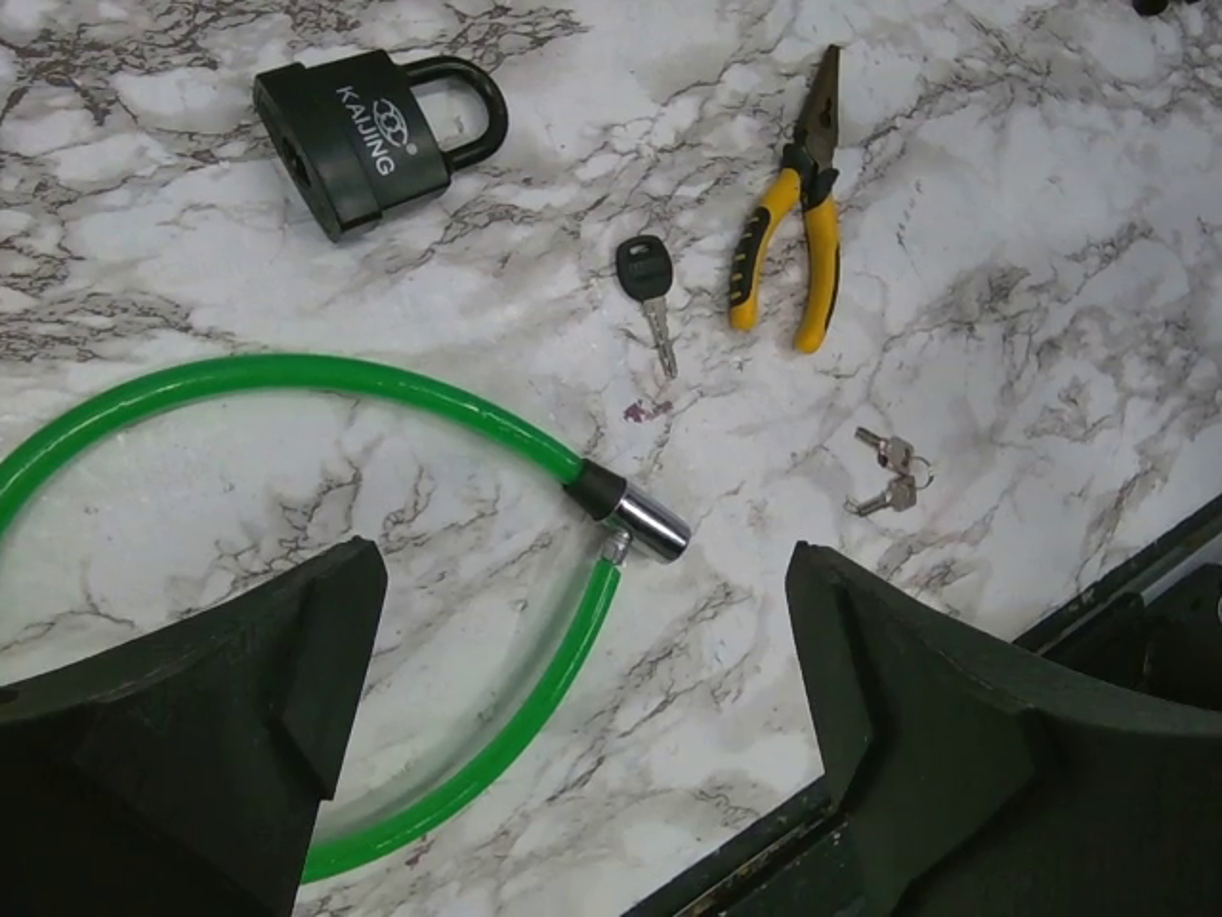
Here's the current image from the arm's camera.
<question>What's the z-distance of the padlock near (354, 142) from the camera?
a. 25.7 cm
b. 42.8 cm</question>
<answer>a.</answer>
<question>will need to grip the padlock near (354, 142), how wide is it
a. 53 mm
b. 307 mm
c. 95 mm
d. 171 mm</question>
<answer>a.</answer>
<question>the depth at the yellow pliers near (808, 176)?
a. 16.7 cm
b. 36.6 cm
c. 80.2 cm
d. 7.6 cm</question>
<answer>b.</answer>
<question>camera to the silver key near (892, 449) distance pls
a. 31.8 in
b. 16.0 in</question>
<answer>b.</answer>
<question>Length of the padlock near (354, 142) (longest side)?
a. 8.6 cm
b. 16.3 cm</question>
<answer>a.</answer>
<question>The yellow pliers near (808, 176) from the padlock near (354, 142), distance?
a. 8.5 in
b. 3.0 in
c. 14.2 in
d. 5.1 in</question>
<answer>a.</answer>
